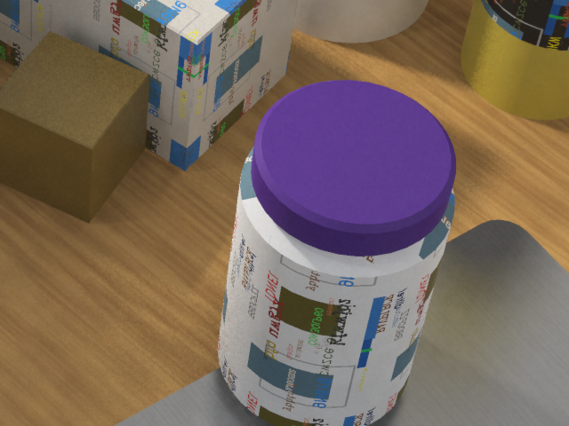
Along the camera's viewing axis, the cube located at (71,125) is 66.0 centimetres out.
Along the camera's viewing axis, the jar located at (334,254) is 56.3 centimetres out.
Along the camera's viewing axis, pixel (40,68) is 67.6 centimetres out.
